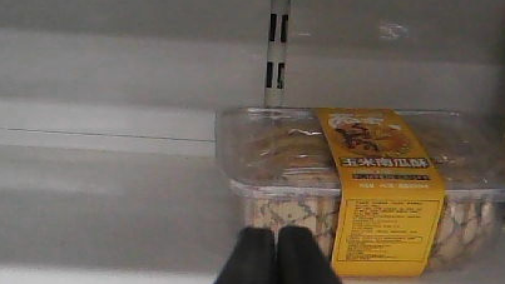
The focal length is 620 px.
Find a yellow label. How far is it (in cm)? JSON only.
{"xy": [394, 188], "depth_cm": 42.5}
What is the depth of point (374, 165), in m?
0.445
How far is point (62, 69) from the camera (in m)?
0.619
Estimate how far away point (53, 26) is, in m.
0.602
